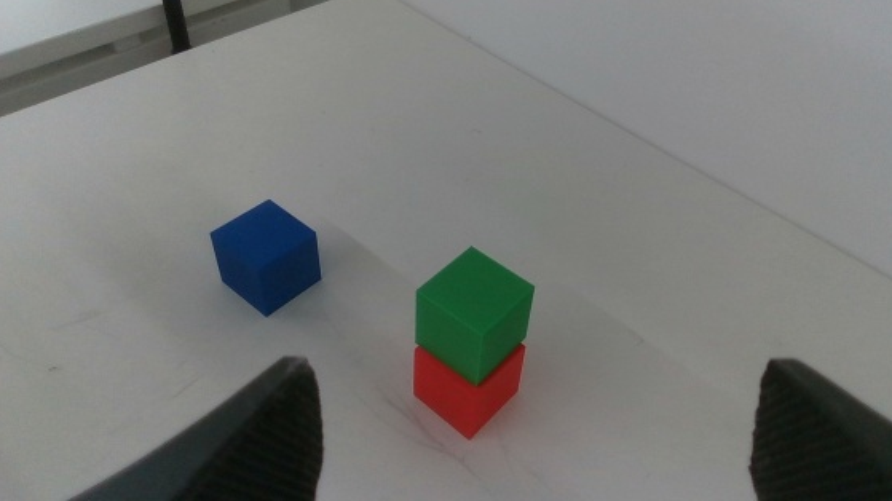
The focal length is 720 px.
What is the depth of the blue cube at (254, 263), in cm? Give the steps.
True span ~ 7.3 cm
Opposite edges: (226, 283), (306, 227)
Apparent span = sqrt((306 - 226)**2 + (283 - 227)**2) = 98 px
Depth = focal length * true span / apparent span = 720 * 7.3 / 98 = 53.6 cm
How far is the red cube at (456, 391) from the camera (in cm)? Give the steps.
True span ~ 6.6 cm
Opposite edges: (415, 392), (516, 391)
Apparent span = sqrt((516 - 415)**2 + (392 - 391)**2) = 101 px
Depth = focal length * true span / apparent span = 720 * 6.6 / 101 = 47.0 cm
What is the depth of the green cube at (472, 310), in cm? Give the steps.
True span ~ 6.7 cm
Opposite edges: (439, 357), (503, 268)
Apparent span = sqrt((503 - 439)**2 + (357 - 268)**2) = 110 px
Depth = focal length * true span / apparent span = 720 * 6.7 / 110 = 43.9 cm
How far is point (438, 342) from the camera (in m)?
0.431
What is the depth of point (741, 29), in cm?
59.3
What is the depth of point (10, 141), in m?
0.621
